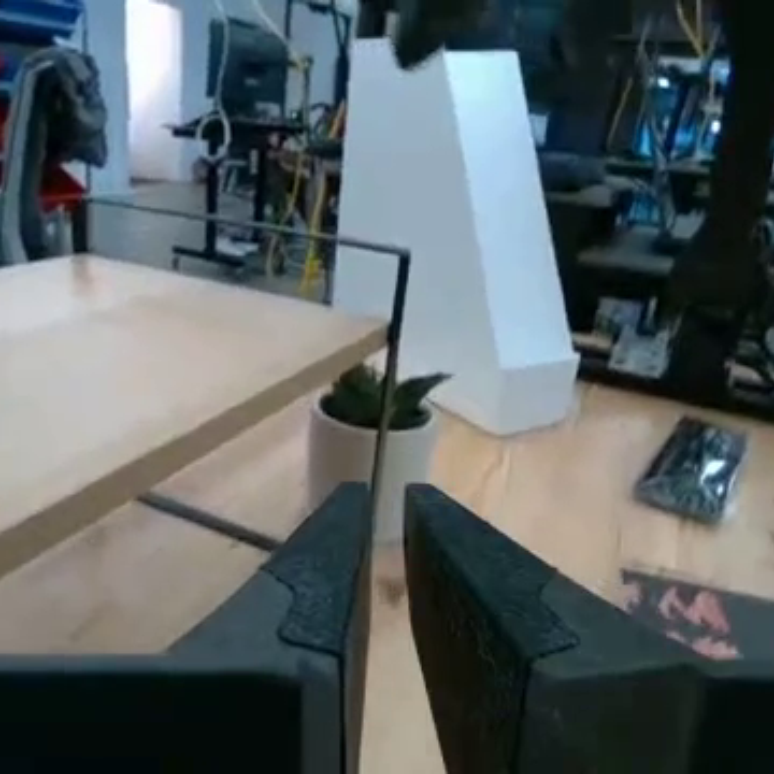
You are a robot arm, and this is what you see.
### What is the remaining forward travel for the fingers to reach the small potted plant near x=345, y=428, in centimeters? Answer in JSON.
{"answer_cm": 26.7}

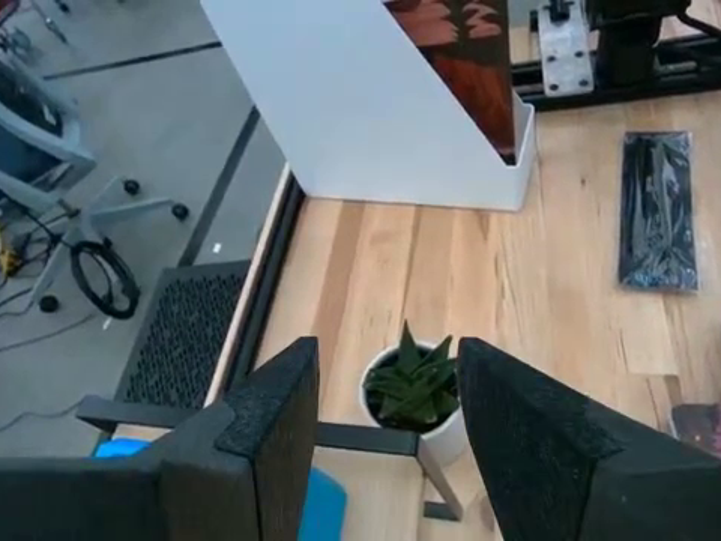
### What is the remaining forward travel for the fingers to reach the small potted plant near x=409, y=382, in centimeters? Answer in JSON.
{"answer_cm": 19.2}

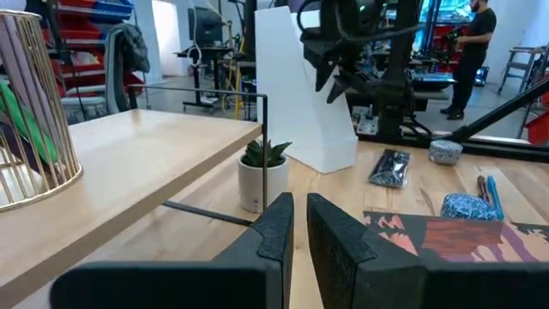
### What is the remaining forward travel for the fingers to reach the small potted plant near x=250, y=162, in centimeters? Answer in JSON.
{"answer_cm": 28.9}

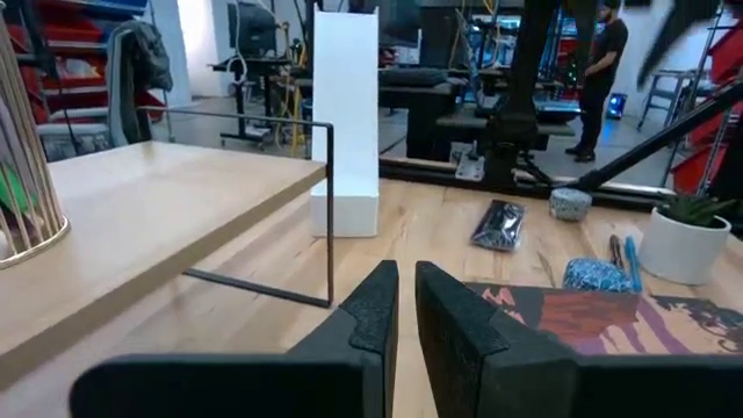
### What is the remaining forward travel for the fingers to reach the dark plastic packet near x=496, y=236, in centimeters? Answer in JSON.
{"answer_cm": 38.9}

